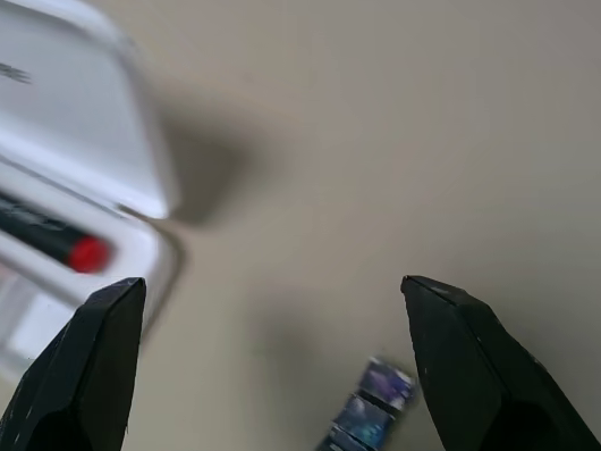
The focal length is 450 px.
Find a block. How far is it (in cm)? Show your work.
Position in the image: (366, 415)
Opposite edges: (345, 404), (390, 432)
Size in pixels = √((390 − 345)² + (432 − 404)²) = 53 px
Actual size ≈ 1.8 cm
Depth = focal length × actual size ÷ size in pixels = 450 × 1.8 ÷ 53 = 15.3 cm
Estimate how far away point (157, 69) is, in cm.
23.4
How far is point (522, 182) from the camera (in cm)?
17.5
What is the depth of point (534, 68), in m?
0.186
